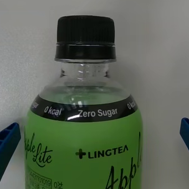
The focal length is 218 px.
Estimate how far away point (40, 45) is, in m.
0.14
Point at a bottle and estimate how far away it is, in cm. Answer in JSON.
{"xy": [85, 163], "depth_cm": 8.9}
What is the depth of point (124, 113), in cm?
9.9
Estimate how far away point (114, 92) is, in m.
0.10
